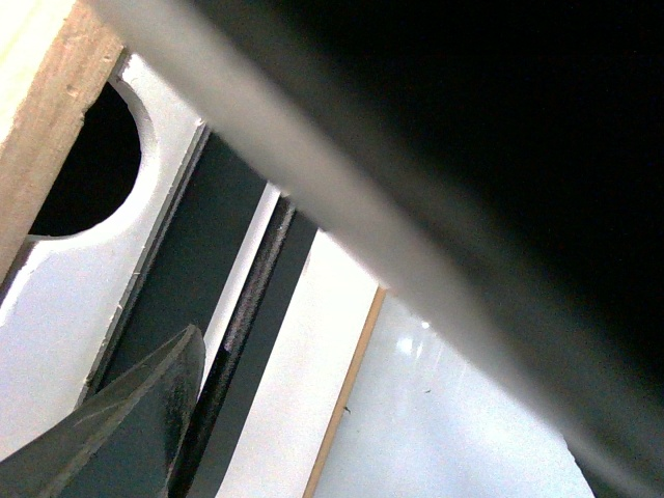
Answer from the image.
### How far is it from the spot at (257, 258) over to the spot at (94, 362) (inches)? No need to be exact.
Roughly 2in in a straight line.

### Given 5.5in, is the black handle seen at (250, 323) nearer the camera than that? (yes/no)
Yes.

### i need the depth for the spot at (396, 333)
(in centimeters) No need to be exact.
About 25cm from the camera.

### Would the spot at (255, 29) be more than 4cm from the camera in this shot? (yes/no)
Yes.

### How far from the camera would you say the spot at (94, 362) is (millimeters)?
100mm, roughly.

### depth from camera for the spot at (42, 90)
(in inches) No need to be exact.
That's 3in.

